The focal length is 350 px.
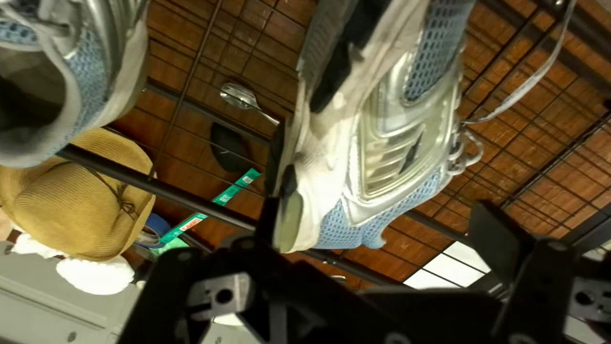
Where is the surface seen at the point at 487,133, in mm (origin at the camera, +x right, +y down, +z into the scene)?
(322, -73, 630)

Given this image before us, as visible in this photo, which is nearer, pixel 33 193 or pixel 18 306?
pixel 33 193

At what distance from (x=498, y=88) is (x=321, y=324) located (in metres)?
0.60

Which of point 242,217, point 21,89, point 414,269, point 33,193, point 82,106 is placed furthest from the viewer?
point 414,269

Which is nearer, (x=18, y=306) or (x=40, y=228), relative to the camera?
(x=40, y=228)

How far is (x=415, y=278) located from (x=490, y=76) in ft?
1.67

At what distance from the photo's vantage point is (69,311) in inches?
62.69

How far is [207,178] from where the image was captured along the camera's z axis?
0.71 meters

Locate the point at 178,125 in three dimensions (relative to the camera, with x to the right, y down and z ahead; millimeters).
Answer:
(-238, -88, 643)

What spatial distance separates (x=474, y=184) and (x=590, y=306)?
24.83 inches

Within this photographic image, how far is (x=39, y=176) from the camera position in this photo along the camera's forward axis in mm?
655

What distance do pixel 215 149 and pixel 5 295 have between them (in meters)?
1.49

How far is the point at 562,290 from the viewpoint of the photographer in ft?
0.29

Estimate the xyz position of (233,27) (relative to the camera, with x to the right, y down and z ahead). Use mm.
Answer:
(-115, -226, 542)

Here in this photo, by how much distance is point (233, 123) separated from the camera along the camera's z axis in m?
0.62

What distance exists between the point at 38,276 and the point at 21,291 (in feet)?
0.27

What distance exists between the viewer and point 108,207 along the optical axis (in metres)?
0.64

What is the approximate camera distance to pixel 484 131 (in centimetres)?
62.7

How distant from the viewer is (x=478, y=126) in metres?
0.62

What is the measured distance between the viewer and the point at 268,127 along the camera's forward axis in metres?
0.64

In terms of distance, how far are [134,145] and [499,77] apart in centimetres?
64.4

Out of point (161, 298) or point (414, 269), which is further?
point (414, 269)

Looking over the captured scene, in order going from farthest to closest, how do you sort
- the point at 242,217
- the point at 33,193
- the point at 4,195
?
1. the point at 4,195
2. the point at 33,193
3. the point at 242,217
